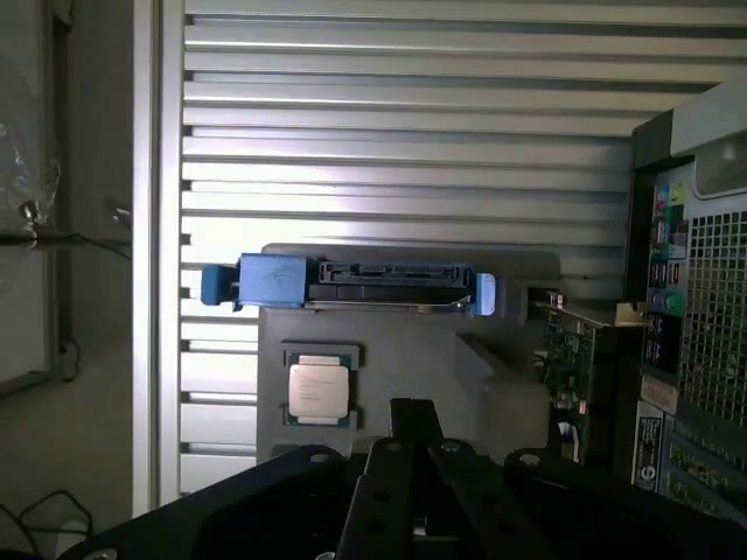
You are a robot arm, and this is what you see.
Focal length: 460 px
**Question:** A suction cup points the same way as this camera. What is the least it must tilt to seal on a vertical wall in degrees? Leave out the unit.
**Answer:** 87

